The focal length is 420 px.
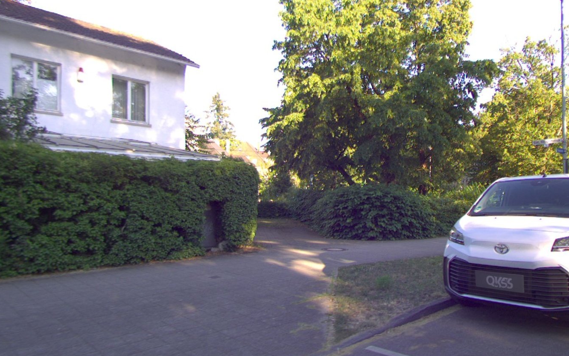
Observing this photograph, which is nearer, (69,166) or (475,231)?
(475,231)

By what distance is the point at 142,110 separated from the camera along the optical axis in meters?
15.9

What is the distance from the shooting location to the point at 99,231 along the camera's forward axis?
8.87 meters

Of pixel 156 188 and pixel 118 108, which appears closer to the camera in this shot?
pixel 156 188

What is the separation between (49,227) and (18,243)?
0.54m

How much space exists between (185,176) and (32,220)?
312 cm

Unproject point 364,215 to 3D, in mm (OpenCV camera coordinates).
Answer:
(2963, 1314, 15432)

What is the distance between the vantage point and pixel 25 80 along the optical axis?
43.7 feet

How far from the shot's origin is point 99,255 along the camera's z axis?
8.84 m

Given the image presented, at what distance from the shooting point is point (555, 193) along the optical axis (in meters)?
6.34

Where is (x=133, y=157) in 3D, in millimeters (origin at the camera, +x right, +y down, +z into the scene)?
(-3396, -433, 9870)

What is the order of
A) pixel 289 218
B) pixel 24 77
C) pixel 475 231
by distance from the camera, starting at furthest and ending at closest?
pixel 289 218 → pixel 24 77 → pixel 475 231

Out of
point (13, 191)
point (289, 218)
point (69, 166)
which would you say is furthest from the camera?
point (289, 218)

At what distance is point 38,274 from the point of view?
812cm

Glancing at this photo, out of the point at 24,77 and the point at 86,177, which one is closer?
the point at 86,177

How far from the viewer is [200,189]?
10.5 m

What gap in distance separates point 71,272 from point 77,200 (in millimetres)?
1355

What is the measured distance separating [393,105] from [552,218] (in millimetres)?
10926

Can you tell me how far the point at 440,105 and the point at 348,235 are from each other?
707 cm

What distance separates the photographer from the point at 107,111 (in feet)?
47.9

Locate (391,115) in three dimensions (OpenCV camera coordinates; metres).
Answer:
(4.50, -2.54, 17.59)

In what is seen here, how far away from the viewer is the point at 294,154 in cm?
2003

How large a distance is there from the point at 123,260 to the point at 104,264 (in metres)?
0.36
